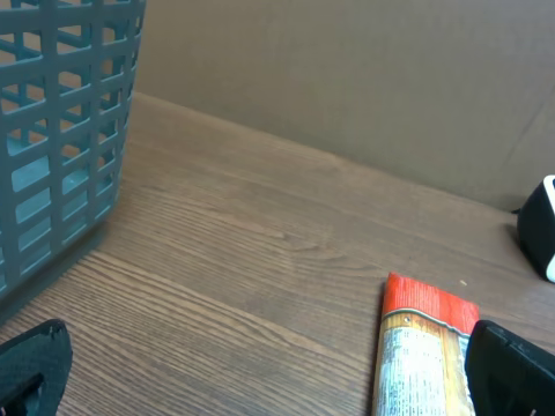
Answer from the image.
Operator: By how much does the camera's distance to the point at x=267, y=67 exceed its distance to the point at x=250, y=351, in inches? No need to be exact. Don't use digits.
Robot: twelve inches
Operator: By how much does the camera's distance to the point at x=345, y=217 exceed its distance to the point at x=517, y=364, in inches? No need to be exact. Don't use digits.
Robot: sixteen inches
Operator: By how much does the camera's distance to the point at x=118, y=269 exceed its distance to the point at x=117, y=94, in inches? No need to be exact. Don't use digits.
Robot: two inches
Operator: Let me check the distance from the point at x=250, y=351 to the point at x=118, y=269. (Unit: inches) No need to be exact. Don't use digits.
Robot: five inches
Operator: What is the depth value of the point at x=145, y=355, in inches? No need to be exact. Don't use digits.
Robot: ten inches
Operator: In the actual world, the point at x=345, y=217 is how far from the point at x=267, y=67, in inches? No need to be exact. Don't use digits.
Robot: eleven inches
